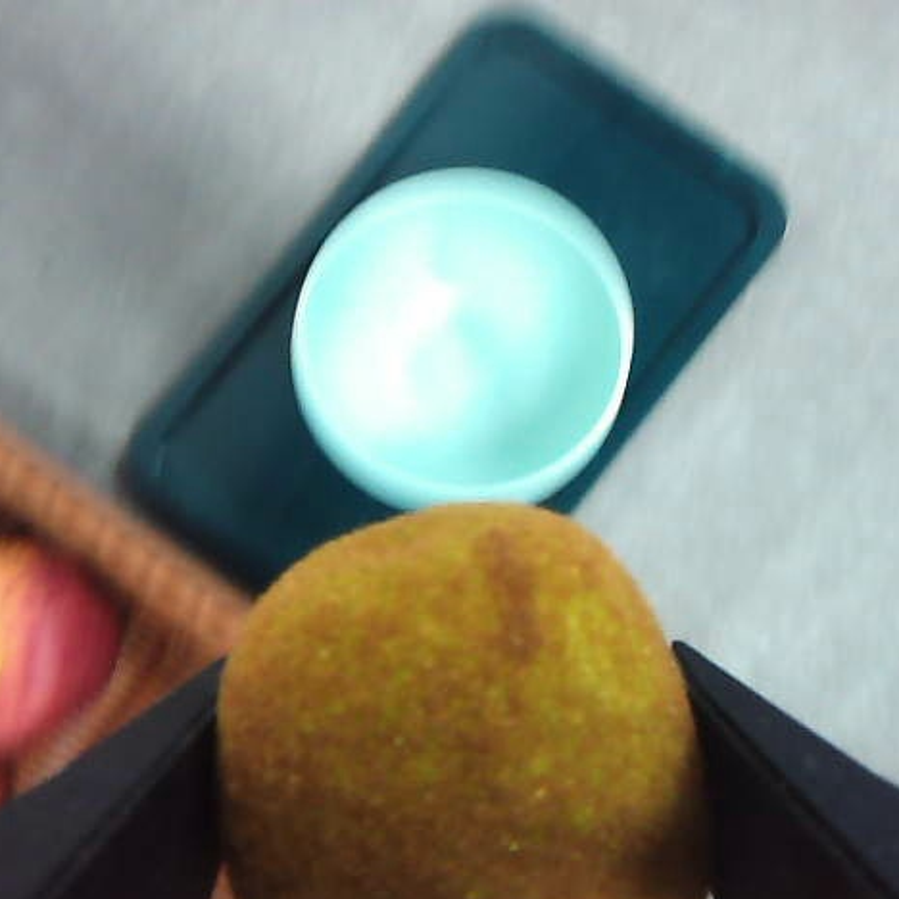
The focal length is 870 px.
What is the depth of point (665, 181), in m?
0.378
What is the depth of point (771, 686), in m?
0.354
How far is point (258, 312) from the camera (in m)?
0.375
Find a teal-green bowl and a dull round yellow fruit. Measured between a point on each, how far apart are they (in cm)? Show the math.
Teal-green bowl: pixel (461, 340), depth ≈ 36.9 cm
Dull round yellow fruit: pixel (458, 730), depth ≈ 8.5 cm
Offset across the image ≈ 7.8 cm
Depth offset = 36.9 - 8.5 = 28.4 cm
Straight-line distance = sqrt(offset across the image^2 + depth offset^2) = sqrt(7.8^2 + 28.4^2) = 29.5 cm
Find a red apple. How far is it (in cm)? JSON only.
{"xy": [6, 638], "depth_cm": 29.0}
